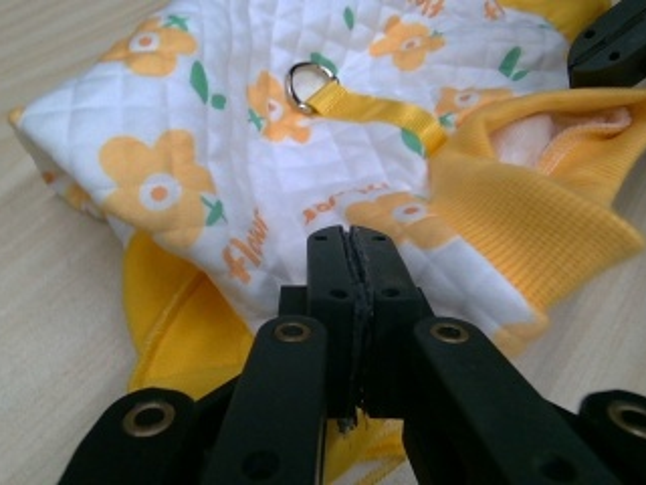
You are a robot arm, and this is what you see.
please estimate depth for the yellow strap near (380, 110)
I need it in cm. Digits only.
14.7
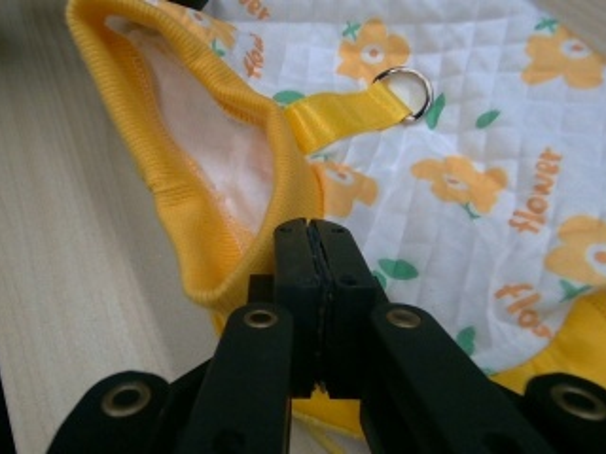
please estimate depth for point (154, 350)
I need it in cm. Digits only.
13.4
